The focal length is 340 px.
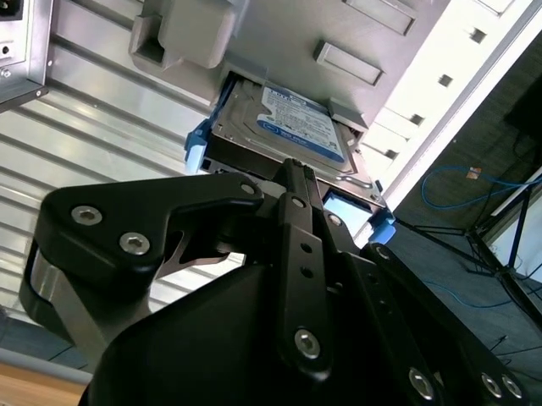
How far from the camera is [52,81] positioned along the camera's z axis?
30.5 cm

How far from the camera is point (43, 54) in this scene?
284 mm

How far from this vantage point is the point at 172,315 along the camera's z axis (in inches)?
2.61

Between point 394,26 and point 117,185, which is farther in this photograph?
point 394,26

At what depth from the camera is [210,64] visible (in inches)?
6.18

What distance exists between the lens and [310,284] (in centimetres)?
8.0

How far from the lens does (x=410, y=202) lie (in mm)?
1322

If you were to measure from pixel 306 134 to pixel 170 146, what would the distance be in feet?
0.574

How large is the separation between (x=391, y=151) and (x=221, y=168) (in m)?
0.217

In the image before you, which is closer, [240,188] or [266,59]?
[240,188]

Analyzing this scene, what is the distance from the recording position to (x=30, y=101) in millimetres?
317

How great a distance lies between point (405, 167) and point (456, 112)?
6.8 centimetres

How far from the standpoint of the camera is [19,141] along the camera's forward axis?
33.9 cm

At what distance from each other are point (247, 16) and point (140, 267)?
254mm

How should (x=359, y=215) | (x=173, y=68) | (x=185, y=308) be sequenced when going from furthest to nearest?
(x=173, y=68)
(x=359, y=215)
(x=185, y=308)

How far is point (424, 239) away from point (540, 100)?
63.2cm

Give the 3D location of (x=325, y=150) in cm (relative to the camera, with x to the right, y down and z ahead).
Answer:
(3.4, -3.1, 20.7)

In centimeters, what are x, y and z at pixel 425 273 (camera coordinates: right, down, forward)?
(69.7, 32.6, 149.6)

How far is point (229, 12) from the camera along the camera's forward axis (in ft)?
0.478

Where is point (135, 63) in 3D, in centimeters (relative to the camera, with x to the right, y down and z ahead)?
(-11.6, -11.8, 28.6)

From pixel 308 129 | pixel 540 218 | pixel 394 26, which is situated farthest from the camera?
pixel 540 218

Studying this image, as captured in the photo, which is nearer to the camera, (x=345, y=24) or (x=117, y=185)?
(x=117, y=185)

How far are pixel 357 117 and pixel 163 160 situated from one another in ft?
0.643
